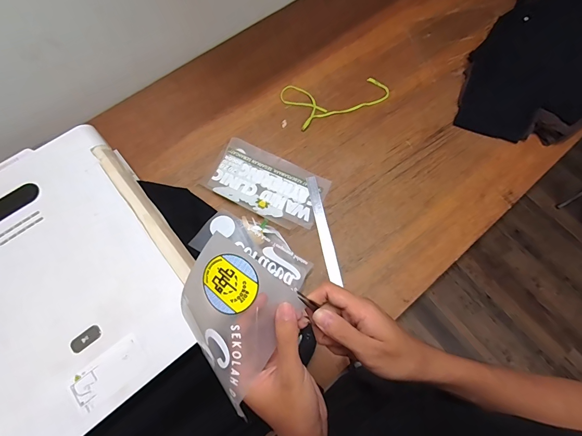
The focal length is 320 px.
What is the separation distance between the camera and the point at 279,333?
28.6 cm

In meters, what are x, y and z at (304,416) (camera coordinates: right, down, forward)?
(0.012, 0.169, 0.275)

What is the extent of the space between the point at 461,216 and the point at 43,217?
908mm

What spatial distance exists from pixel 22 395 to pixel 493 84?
4.001ft

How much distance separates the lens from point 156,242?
592 millimetres

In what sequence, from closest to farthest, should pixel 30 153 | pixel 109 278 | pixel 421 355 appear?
pixel 421 355 < pixel 109 278 < pixel 30 153

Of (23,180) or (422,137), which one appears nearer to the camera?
(23,180)

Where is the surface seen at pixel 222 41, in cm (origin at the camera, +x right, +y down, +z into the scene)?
(-21.4, -55.4, 101.2)

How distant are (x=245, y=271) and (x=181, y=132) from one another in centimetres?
68.5

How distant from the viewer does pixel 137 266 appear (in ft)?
1.889

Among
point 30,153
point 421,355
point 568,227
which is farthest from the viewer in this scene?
point 568,227

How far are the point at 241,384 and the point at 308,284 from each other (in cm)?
45.5

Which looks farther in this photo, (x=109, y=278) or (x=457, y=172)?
(x=457, y=172)

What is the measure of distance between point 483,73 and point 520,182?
32.3cm

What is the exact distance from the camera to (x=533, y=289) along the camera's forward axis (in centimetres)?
153.7

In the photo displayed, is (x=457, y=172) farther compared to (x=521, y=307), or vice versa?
(x=521, y=307)

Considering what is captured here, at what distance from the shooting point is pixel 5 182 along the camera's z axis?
2.042ft

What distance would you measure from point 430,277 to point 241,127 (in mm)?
612

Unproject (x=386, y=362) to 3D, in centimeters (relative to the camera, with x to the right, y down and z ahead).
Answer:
(8.5, 12.9, 28.8)

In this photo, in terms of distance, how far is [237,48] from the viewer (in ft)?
3.216

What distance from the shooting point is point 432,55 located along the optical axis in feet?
3.262

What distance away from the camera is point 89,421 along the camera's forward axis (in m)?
0.496

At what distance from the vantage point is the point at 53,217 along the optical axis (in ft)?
1.988
